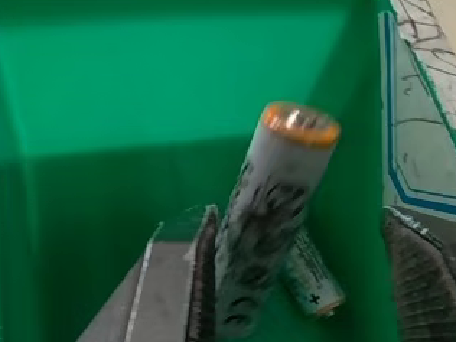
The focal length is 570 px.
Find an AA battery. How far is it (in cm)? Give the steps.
Position in the image: (309, 283)
Endpoints: (287, 288), (325, 265)
Span in pixels = √((325 - 287)² + (288 - 265)²) = 44 px
True span ≈ 1.5 cm
Depth = focal length × true span / span in pixels = 570 × 1.5 / 44 = 19.4 cm
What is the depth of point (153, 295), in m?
0.07
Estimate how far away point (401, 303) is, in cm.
8.5
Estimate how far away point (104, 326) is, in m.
0.07
